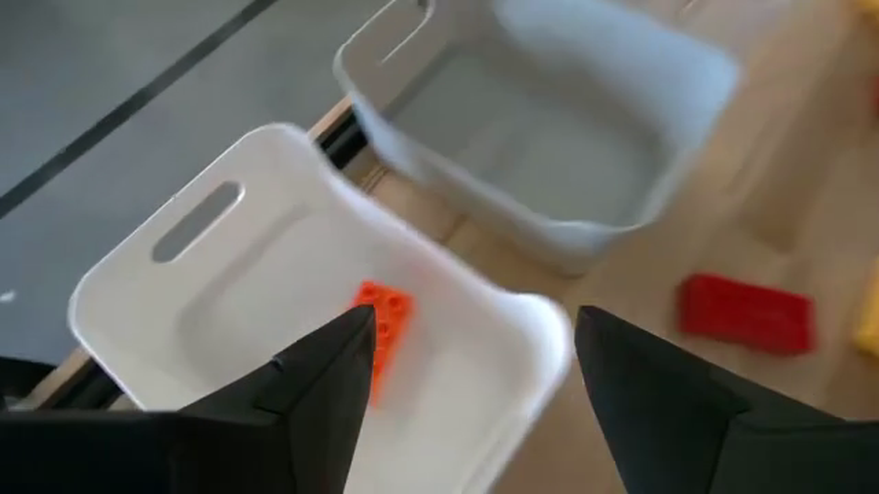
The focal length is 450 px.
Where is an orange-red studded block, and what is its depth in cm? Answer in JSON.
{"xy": [392, 302], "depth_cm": 25.3}
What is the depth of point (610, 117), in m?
0.313
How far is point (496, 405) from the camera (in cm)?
24.5
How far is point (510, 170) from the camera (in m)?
0.303
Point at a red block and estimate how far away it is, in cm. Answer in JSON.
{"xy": [756, 316], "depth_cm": 24.3}
